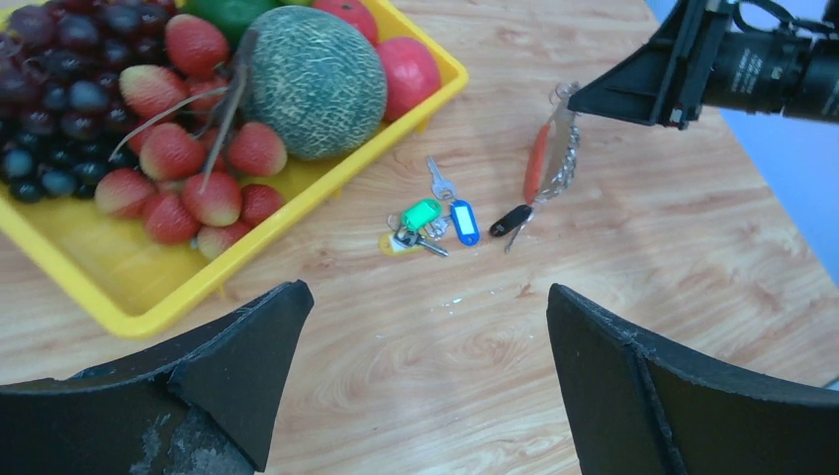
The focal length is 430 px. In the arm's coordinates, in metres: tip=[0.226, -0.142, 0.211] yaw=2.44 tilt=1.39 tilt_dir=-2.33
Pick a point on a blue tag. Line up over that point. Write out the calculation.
Blue tag: at (461, 210)
Going straight down, the gripper lands at: (337, 385)
Error right in the image: about 0.103 m
Error up in the image: about 0.172 m
Image right, in the arm's axes = (cos(yaw), sin(yaw)) = (cos(2.44), sin(2.44)) = (-0.764, 0.645)
Image up, in the arm's axes = (-sin(yaw), cos(yaw)) = (-0.645, -0.764)
Move = error right * image right + error up * image up = 0.103 * (-0.764, 0.645) + 0.172 * (-0.645, -0.764) = (-0.190, -0.065) m
Target = tip + move = (0.226, -0.142) + (-0.190, -0.065) = (0.036, -0.207) m
Distance to move = sqrt((-0.190)^2 + (-0.065)^2) = 0.201 m
Lined up before the move (within 0.02 m)? 0.201 >= 0.02, so no
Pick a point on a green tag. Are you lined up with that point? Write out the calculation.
Green tag: at (426, 210)
Going straight down, the gripper lands at: (337, 385)
Error right in the image: about 0.067 m
Error up in the image: about 0.165 m
Image right, in the arm's axes = (cos(yaw), sin(yaw)) = (cos(2.44), sin(2.44)) = (-0.764, 0.645)
Image up, in the arm's axes = (-sin(yaw), cos(yaw)) = (-0.645, -0.764)
Move = error right * image right + error up * image up = 0.067 * (-0.764, 0.645) + 0.165 * (-0.645, -0.764) = (-0.158, -0.083) m
Target = tip + move = (0.226, -0.142) + (-0.158, -0.083) = (0.068, -0.225) m
Distance to move = sqrt((-0.158)^2 + (-0.083)^2) = 0.178 m
Lined up (within 0.02 m)? 0.178 >= 0.02, so no
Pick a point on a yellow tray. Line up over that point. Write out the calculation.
Yellow tray: at (135, 281)
Going straight down, the gripper lands at: (337, 385)
Error right in the image: about -0.152 m
Error up in the image: about 0.061 m
Image right, in the arm's axes = (cos(yaw), sin(yaw)) = (cos(2.44), sin(2.44)) = (-0.764, 0.645)
Image up, in the arm's axes = (-sin(yaw), cos(yaw)) = (-0.645, -0.764)
Move = error right * image right + error up * image up = -0.152 * (-0.764, 0.645) + 0.061 * (-0.645, -0.764) = (0.077, -0.145) m
Target = tip + move = (0.226, -0.142) + (0.077, -0.145) = (0.303, -0.287) m
Distance to move = sqrt(0.077^2 + (-0.145)^2) = 0.164 m
Lined up before the move (within 0.02 m)? 0.164 >= 0.02, so no
